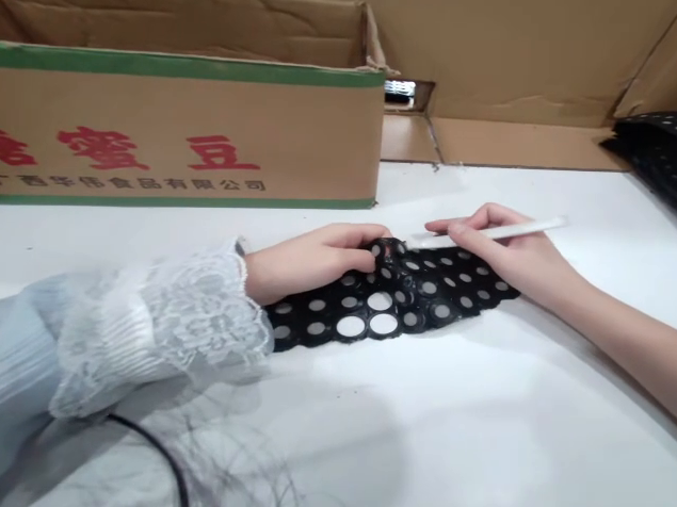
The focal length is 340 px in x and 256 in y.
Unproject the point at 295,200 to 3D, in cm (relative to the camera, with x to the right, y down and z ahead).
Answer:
(-3.8, -6.7, 32.7)

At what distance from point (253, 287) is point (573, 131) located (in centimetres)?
57.1

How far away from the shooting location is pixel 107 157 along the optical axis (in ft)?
0.98

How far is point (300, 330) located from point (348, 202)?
0.531 feet

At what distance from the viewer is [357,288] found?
268 millimetres

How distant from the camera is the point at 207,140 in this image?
0.884 feet

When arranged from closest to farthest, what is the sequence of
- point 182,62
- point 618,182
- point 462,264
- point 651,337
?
1. point 651,337
2. point 182,62
3. point 462,264
4. point 618,182

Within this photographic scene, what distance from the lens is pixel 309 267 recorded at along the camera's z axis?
212 millimetres

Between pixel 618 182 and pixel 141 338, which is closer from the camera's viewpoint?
pixel 141 338

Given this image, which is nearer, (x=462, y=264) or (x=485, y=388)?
(x=485, y=388)

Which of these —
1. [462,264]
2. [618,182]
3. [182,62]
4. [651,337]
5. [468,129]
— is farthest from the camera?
[468,129]

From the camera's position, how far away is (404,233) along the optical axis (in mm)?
314

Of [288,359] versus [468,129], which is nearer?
[288,359]

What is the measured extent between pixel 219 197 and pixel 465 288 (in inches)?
9.34

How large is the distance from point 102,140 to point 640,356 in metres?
0.41

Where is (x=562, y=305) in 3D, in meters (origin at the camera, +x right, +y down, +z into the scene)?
(0.143, 0.046, 0.195)

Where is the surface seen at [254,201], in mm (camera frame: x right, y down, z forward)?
(-73, -64, 330)

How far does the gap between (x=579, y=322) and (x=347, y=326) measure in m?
0.15

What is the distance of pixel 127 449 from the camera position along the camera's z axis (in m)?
0.21

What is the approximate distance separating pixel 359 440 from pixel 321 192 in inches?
9.60

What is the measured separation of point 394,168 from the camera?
0.40m

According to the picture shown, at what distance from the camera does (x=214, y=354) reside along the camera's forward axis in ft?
0.63

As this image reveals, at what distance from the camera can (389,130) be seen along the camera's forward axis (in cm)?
47.5
